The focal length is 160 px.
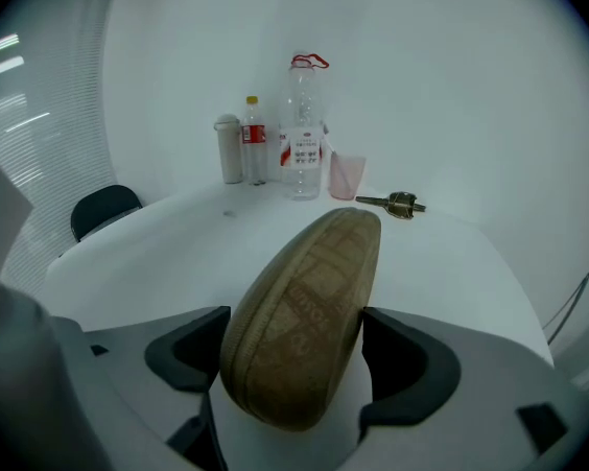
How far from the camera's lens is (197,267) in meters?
0.181

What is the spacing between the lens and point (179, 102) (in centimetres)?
42.7

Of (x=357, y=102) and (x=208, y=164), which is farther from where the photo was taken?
(x=208, y=164)

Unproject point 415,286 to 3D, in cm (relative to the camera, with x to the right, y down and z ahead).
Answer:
(14.0, 6.0, 15.3)

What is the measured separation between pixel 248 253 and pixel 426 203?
15.35 inches

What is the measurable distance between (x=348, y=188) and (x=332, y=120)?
159 mm

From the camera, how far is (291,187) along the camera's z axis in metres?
0.349

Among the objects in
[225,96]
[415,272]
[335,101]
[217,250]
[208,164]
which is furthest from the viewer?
[208,164]

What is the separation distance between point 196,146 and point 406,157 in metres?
0.668

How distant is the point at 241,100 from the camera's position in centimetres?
35.1

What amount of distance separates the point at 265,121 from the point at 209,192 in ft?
0.823

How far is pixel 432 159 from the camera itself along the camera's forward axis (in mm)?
245

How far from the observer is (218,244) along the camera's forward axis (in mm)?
220

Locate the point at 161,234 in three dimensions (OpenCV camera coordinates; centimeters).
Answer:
(-24.3, -0.1, 23.9)

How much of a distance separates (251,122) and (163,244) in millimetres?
354

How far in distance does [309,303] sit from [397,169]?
35.8cm

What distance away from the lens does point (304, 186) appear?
1.128 feet

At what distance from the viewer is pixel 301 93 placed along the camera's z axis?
10.07 inches

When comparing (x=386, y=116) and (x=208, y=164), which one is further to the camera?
(x=208, y=164)

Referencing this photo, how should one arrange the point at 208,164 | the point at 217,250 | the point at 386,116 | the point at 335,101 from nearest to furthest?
the point at 217,250 → the point at 386,116 → the point at 335,101 → the point at 208,164

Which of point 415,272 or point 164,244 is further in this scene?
point 164,244

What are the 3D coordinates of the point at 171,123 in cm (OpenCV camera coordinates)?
(-52.7, -47.5, 48.5)

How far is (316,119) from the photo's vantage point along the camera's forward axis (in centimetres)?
29.8
